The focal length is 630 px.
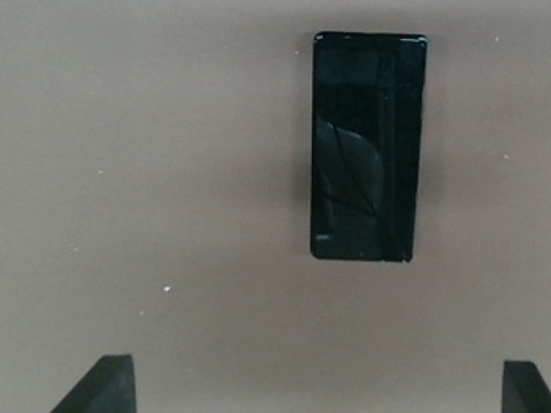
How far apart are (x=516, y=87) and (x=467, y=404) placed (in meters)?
0.25

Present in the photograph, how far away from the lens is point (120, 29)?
0.40 m

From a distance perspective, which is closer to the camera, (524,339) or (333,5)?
(333,5)

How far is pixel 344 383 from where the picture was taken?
0.49 m

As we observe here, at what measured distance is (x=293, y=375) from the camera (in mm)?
490

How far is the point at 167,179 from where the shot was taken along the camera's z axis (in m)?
0.44

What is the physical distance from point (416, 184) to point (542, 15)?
13.5 cm

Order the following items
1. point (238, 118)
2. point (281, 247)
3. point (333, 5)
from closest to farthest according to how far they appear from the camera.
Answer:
point (333, 5) < point (238, 118) < point (281, 247)

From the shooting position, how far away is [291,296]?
463 mm

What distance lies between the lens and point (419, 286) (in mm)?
448

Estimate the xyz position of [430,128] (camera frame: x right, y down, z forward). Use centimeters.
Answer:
(10.2, -5.1, 40.1)

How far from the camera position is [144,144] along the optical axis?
1.405 feet

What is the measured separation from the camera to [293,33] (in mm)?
386

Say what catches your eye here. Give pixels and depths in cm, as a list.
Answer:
- phone [369, 147]: 40.3 cm

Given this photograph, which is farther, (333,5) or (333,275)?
(333,275)

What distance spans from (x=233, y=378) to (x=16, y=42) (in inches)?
11.08

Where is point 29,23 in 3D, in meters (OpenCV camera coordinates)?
(-0.152, -0.115, 0.404)

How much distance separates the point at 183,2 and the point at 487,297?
292 millimetres
